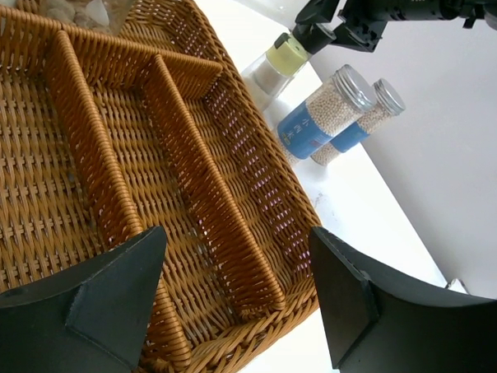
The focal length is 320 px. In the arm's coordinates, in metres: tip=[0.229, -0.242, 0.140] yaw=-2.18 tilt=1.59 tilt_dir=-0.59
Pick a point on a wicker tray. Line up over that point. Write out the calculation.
Wicker tray: pixel (201, 169)
Spot straight below the gripper: (135, 310)
Gap right in the image: about 0.014 m
Gap up in the image: about 0.112 m
Image right, in the arm's axes = (cos(yaw), sin(yaw)) = (cos(-2.18), sin(-2.18)) = (-0.572, -0.820)
Image up, in the arm's axes = (-sin(yaw), cos(yaw)) = (0.820, -0.572)
Move = gap right * image right + gap up * image up = 0.014 * (-0.572, -0.820) + 0.112 * (0.820, -0.572) = (0.084, -0.076) m
Target = tip + move = (0.229, -0.242) + (0.084, -0.076) = (0.313, -0.318) m
Length of the move = sqrt(0.084^2 + (-0.076)^2) = 0.113 m
Already lined up (within 0.02 m)? 0.113 >= 0.02, so no
